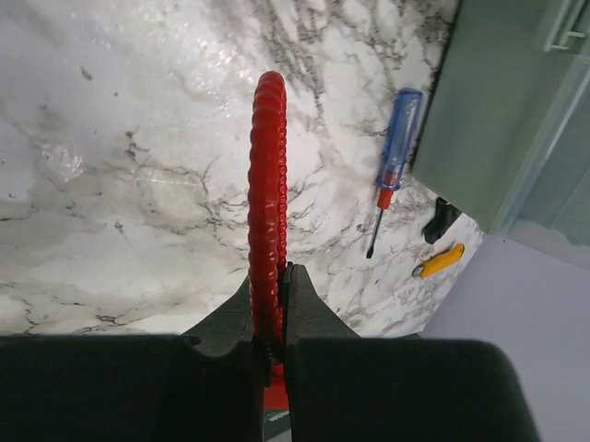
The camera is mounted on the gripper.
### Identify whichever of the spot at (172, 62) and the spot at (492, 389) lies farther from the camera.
That would be the spot at (172, 62).

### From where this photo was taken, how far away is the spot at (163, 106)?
About 18.6cm from the camera.

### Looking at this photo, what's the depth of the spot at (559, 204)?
The spot at (559, 204) sits about 29.6cm away.

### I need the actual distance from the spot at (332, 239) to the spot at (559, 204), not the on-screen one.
I'd say 19.9cm.

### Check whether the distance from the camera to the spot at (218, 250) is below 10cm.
no

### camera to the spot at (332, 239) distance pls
Looks like 37.2cm.

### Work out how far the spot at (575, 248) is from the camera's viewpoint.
That's 30.0cm.

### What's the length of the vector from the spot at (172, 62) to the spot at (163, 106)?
The distance is about 2.2cm.

